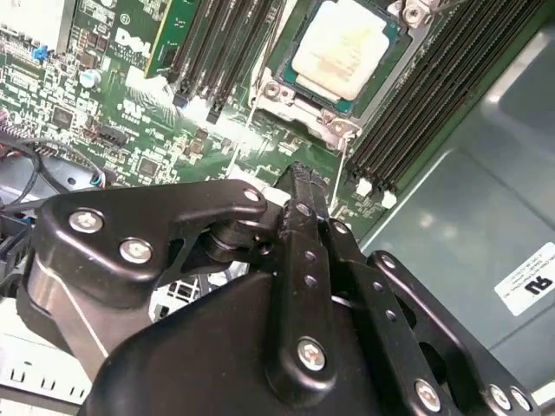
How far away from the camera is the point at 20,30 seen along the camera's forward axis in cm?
18.0

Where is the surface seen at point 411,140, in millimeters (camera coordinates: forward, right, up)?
(219, 86, 42)

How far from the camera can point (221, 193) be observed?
0.348ft

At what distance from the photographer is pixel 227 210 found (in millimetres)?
101

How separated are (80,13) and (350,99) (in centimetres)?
15.5

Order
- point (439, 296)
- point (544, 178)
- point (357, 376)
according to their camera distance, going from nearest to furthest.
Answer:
point (357, 376)
point (544, 178)
point (439, 296)

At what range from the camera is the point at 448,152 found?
21.7 cm

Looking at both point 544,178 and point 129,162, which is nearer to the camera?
point 544,178

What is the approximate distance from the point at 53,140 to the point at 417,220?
0.239 metres

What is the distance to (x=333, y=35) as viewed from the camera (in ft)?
0.594

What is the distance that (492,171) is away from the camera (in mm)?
180

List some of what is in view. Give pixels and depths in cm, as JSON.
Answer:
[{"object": "cpu", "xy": [344, 50], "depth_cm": 18.5}]

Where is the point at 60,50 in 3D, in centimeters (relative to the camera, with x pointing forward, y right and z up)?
(18.7, -11.9, 8.6)

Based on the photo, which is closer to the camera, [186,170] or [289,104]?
[289,104]

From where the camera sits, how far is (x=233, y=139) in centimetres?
22.1

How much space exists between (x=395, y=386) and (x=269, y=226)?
5.9cm

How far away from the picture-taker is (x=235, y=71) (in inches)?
7.76

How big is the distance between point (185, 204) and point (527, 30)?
0.211m
